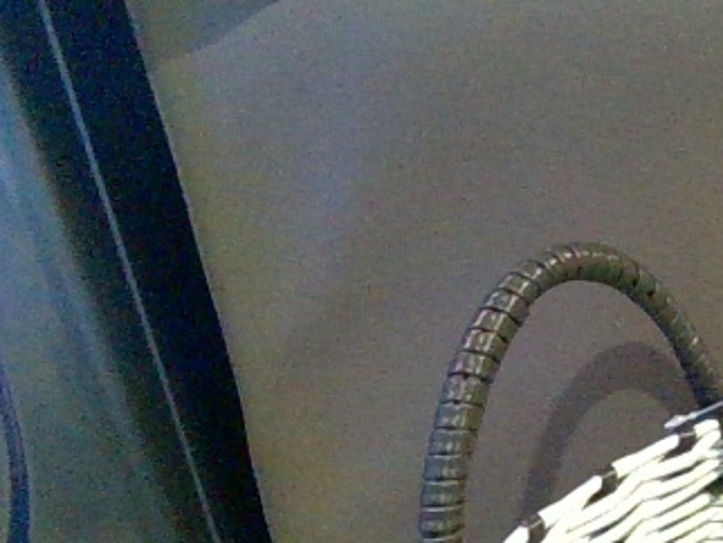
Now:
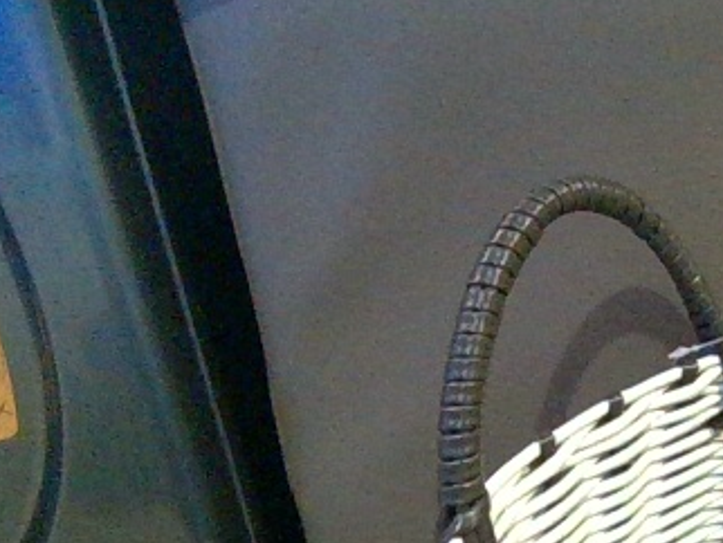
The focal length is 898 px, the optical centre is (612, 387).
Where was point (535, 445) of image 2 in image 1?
[523, 531]
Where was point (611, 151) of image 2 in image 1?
[604, 203]
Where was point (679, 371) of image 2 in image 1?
[675, 439]
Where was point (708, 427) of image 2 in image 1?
[706, 492]
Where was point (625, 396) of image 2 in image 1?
[618, 468]
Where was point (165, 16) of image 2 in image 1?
[128, 61]
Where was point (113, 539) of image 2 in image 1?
out of view
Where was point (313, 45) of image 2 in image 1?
[286, 94]
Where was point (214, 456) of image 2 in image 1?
[189, 512]
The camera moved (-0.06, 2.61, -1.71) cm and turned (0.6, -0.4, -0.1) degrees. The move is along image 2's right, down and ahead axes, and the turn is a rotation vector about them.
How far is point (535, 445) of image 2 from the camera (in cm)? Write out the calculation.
Match in image 1: (523, 531)
Lens distortion: small
Corrected for the turn = (523, 531) rotated by (-0.6, 0.4, 0.1) degrees = (529, 540)
Disparity in y = 540 - 445 = 95 px
Pixels from centre = 540 - 387 = 153 px
Depth = (focal length × move down - pixels from centre × move ahead) / disparity = (898 × 2.61 - 153 × (-1.71)) / 95 = (2343.78 - (-261.63)) / 95 = 2605.41 / 95 = 27.4 cm
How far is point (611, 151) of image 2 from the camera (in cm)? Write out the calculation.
Match in image 1: (604, 203)
Lens distortion: small
Corrected for the turn = (604, 203) rotated by (-0.6, 0.4, 0.1) degrees = (611, 213)
Disparity in y = 213 - 151 = 62 px
Pixels from centre = 213 - 387 = -174 px
Depth = (focal length × move down - pixels from centre × move ahead) / disparity = (898 × 2.61 - (-174) × (-1.71)) / 62 = (2343.78 - 297.54) / 62 = 2046.24 / 62 = 33.0 cm
